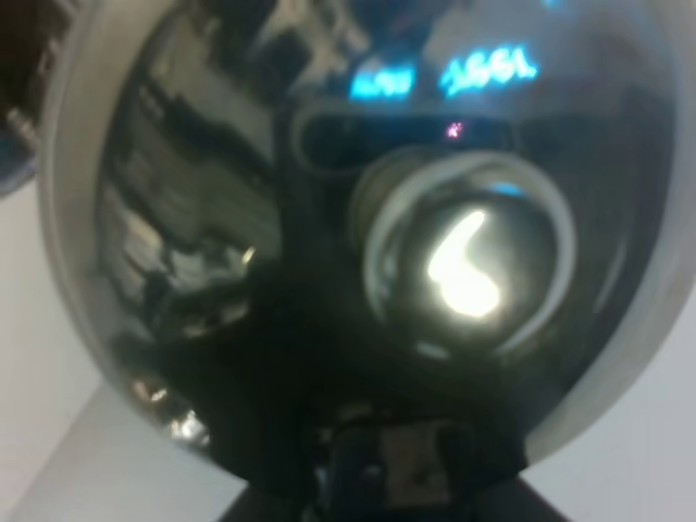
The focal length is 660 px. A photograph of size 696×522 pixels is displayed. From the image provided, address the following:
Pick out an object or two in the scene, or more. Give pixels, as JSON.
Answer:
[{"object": "shiny bell-shaped stainless steel teapot", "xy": [327, 240]}]

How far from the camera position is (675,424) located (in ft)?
1.463

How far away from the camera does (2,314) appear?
1.042 feet
